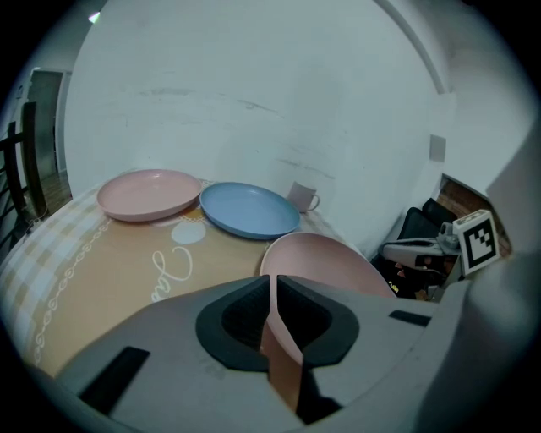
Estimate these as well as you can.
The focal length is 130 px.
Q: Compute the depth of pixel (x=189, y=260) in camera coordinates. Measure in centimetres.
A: 15.8 centimetres.
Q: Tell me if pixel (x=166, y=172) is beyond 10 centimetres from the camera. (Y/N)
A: Y.
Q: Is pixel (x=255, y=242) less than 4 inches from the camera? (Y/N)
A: N.
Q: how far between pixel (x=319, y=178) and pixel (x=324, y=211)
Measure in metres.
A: 0.181 metres.
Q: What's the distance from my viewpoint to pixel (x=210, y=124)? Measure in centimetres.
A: 33.5 centimetres.
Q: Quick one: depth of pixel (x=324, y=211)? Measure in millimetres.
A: 623 millimetres.
